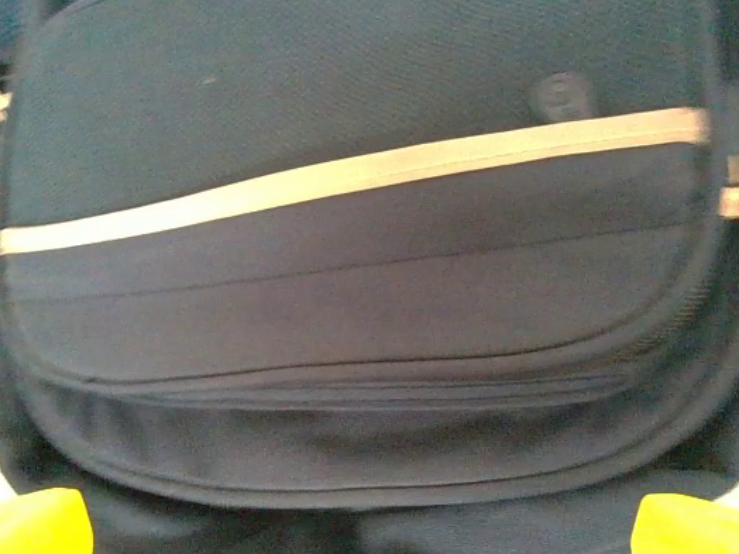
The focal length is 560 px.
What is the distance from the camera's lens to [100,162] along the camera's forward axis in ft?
0.68

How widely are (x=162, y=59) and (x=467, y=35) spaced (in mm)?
112

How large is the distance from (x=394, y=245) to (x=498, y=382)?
0.160 feet

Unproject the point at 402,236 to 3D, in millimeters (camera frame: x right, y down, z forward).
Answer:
(10, -12, 163)

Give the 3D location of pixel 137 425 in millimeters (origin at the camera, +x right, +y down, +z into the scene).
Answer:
(-79, 50, 185)

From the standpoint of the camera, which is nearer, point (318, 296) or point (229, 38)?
point (318, 296)

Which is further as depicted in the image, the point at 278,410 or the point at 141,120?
the point at 141,120

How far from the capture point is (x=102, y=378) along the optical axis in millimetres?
185

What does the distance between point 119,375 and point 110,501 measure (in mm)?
47

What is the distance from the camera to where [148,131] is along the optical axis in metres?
0.20

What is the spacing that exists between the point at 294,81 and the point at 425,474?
13.2 cm

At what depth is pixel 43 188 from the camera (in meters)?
0.21

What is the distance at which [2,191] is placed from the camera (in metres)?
0.22

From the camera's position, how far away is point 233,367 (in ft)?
0.56

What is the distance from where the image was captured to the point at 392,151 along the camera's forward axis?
0.551 feet

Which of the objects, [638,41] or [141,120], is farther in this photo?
[141,120]

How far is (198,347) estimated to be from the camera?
17.2cm

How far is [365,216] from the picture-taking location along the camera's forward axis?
16.6 cm

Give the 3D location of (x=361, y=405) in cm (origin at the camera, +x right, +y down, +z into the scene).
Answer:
(-0.2, 3.8, 16.4)

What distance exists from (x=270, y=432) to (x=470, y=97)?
0.12 meters

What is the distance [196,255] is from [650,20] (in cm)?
15.1
